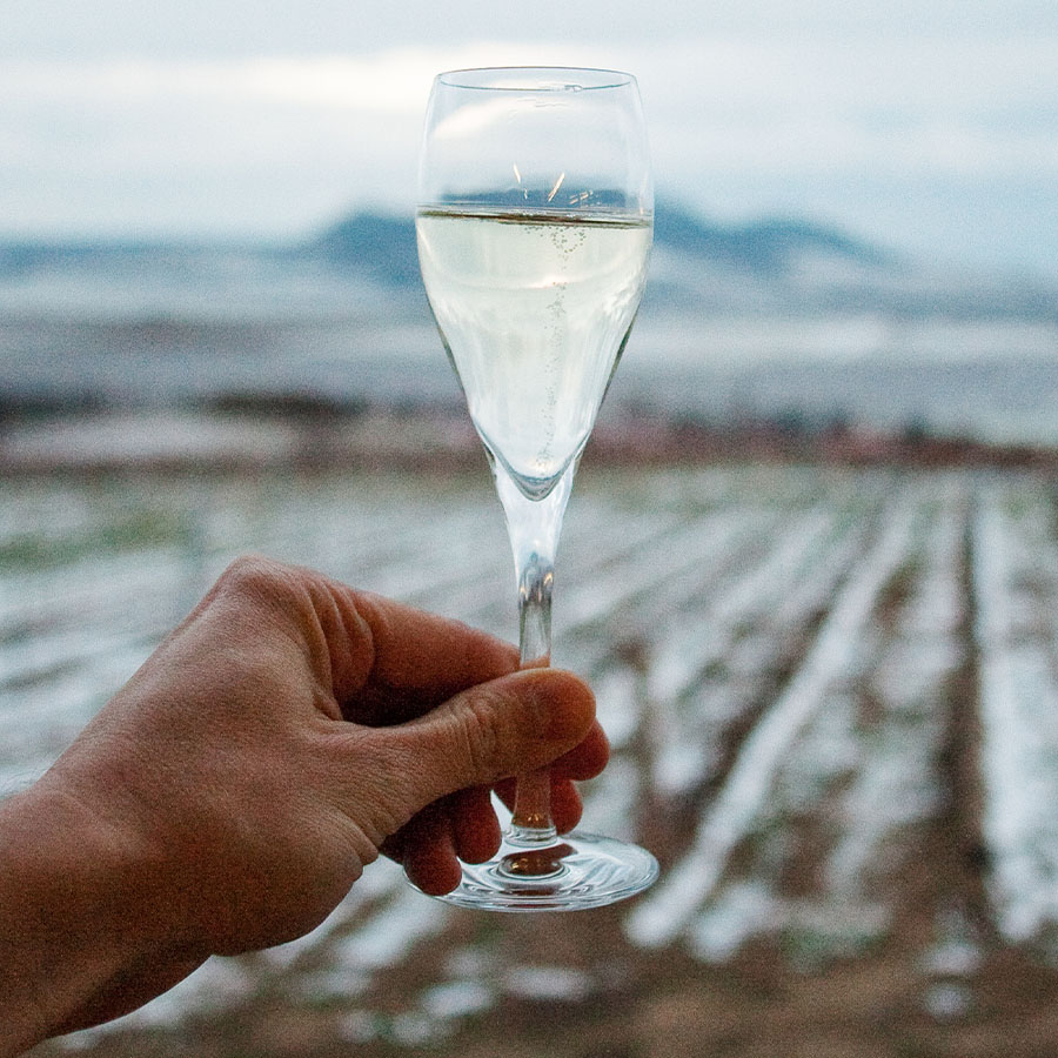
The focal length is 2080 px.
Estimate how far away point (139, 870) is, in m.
0.478
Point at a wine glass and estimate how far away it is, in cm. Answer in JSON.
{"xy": [534, 361], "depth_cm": 50.8}
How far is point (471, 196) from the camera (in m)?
0.502
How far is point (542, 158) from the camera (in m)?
0.496
